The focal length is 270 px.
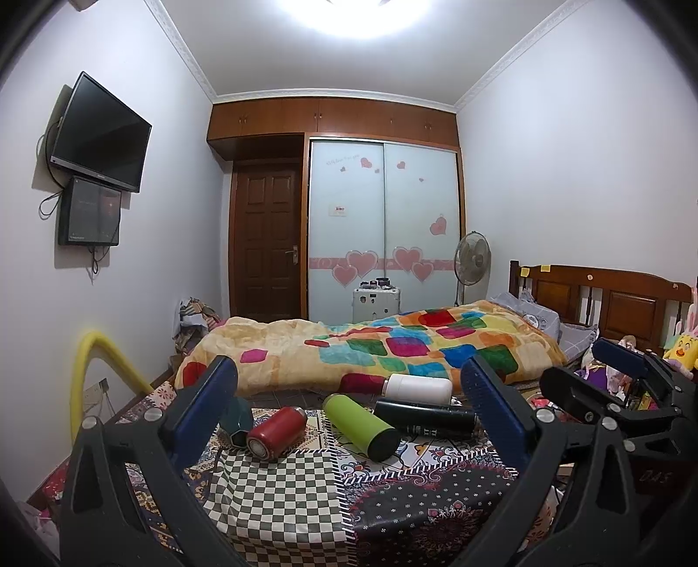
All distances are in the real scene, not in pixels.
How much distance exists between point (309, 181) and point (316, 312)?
1192 millimetres

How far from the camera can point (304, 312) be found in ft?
7.691

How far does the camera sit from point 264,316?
2927 millimetres

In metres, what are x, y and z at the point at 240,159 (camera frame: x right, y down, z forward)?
(-1.272, -1.413, 2.717)

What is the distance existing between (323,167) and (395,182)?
66.9cm

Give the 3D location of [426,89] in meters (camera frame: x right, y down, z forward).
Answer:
(0.743, -1.858, 2.041)

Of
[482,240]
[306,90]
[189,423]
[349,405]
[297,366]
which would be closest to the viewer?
[189,423]

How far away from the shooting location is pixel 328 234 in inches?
92.44

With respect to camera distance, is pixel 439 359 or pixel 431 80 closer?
pixel 439 359

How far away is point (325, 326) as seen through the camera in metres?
1.346

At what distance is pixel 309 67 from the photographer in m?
1.738

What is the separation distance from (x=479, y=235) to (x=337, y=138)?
1.528 meters

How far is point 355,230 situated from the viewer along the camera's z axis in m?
2.365

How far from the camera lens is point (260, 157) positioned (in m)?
2.731

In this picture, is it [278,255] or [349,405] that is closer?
[349,405]

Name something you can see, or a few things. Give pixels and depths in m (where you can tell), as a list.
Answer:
- patterned cloth table (279,493): 0.277 m
- green cup (360,420): 0.400 m
- black flask (425,420): 0.408 m
- colourful quilt (371,349): 0.948 m
- yellow tube (78,370)
- red cup (276,433): 0.370 m

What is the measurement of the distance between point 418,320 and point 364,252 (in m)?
1.171

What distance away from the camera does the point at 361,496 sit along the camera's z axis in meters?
0.279
